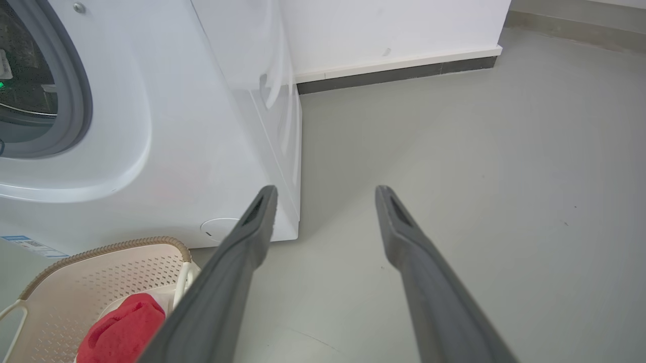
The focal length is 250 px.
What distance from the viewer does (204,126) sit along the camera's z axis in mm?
280

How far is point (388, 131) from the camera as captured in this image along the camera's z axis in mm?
723

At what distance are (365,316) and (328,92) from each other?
73.2 centimetres

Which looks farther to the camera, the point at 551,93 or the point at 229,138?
the point at 551,93

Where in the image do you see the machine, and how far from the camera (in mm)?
(177, 126), 278 mm

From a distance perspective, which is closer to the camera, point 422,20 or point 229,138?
point 229,138

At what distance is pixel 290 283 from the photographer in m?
0.489

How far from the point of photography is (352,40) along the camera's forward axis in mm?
783

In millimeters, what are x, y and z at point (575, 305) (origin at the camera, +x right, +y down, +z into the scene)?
(427, 215, 389)

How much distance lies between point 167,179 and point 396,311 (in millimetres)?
427

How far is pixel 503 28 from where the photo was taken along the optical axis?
1.015 metres

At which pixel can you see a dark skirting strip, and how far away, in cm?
(394, 73), 86.1 cm

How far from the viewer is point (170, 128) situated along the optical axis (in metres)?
0.280

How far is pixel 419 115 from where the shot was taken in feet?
2.459

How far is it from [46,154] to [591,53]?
4.913 ft

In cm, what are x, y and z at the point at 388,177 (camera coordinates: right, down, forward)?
(16.9, -0.1, 61.9)

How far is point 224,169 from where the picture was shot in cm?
33.8

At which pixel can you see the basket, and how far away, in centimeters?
(101, 250), 41.2 centimeters

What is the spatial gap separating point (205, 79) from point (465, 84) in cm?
84.9

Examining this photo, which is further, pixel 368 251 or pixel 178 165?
pixel 368 251
